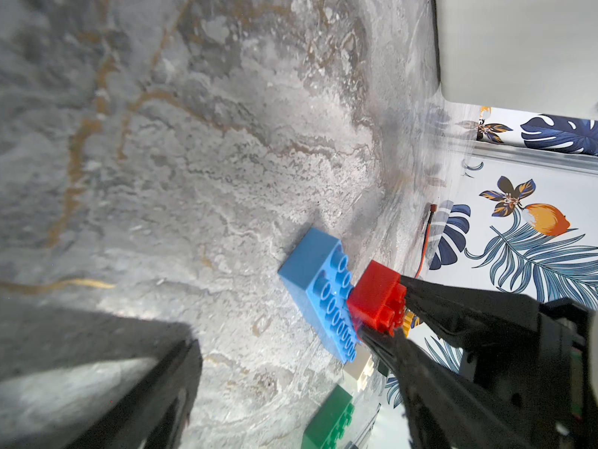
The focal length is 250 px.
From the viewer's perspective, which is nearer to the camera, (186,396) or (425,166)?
(186,396)

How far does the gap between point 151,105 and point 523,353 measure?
8.45 inches

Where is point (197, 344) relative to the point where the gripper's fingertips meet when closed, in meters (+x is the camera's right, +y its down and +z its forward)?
(-0.038, -0.004, 0.000)

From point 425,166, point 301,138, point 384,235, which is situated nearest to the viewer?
point 301,138

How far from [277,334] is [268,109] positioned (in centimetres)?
11.4

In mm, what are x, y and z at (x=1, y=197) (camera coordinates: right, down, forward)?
(-58, -5, 48)

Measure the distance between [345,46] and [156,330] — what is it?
0.14 m

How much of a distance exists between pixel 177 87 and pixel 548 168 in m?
0.90

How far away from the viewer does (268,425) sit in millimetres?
178

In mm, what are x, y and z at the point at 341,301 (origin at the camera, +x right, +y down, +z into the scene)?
(27, 45, 160)

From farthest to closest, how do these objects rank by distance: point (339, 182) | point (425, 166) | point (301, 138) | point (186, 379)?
point (425, 166), point (339, 182), point (301, 138), point (186, 379)

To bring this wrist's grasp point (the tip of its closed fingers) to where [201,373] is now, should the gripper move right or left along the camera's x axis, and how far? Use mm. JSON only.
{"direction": "left", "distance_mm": 38}

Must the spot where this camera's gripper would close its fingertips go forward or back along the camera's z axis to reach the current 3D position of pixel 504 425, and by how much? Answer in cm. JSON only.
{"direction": "back", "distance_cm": 3.6}

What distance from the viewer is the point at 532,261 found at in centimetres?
61.9

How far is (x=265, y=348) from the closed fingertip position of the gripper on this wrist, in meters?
0.05

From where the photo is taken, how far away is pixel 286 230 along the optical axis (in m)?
0.12

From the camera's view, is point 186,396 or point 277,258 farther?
point 277,258

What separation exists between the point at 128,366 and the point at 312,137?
0.11 meters

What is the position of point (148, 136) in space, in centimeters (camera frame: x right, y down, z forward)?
(-3.9, -2.2, 6.5)

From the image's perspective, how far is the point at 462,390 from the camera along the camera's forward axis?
71 millimetres

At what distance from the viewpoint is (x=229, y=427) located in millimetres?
140

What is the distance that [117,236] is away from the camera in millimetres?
67

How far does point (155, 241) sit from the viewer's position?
7.5 cm

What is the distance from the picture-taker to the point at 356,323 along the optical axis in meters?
0.18

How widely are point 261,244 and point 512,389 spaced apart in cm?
16.2

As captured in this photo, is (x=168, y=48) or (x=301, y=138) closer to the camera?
(x=168, y=48)

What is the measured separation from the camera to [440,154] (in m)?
0.35
